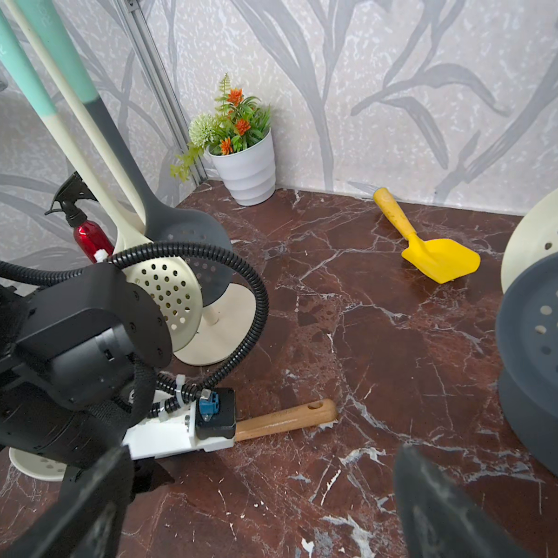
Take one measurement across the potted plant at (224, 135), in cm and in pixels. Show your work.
Actual span ~ 17.1 cm
Edge pixels: (192, 121), (274, 159)
Span in pixels = sqrt((274 - 192)**2 + (159 - 121)**2) = 90 px
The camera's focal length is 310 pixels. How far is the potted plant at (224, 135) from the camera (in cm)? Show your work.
Distance = focal length * actual span / span in pixels = 310 * 17.1 / 90 = 58.9 cm
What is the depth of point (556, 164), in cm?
40.6
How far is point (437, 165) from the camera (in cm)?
49.5
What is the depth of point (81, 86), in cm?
24.6
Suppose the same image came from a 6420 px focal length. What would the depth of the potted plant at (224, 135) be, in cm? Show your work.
Distance = focal length * actual span / span in pixels = 6420 * 17.1 / 90 = 1219.8 cm
